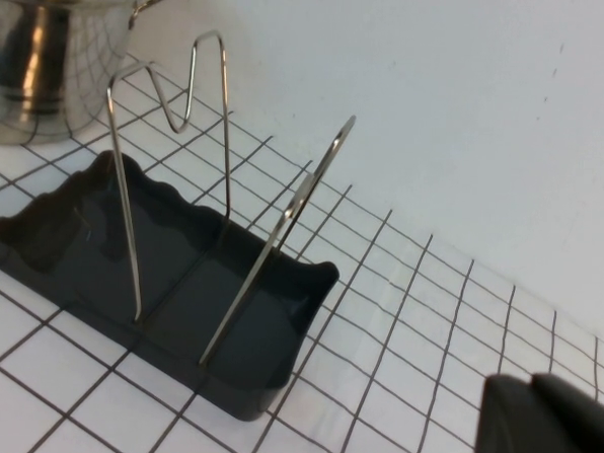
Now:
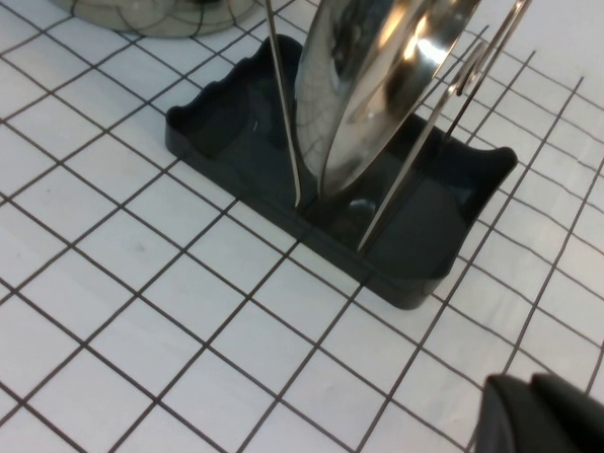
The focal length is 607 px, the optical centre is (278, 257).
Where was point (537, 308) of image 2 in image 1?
[358, 419]
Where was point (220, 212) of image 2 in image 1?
[40, 322]
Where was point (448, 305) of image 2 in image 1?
[276, 418]
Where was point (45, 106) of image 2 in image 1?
out of view
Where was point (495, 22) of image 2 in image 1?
[317, 158]
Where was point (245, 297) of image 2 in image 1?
[62, 415]
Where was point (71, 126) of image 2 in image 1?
out of view
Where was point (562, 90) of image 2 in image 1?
[375, 220]
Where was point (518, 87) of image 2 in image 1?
[338, 215]
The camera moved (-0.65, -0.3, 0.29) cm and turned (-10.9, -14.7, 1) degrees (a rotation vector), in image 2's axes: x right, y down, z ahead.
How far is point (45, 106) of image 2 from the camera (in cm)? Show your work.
In image 1: out of view, so can't triangulate
Estimated depth: about 40.2 cm
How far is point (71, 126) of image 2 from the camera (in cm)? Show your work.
In image 1: out of view, so can't triangulate
Estimated depth: about 39.8 cm
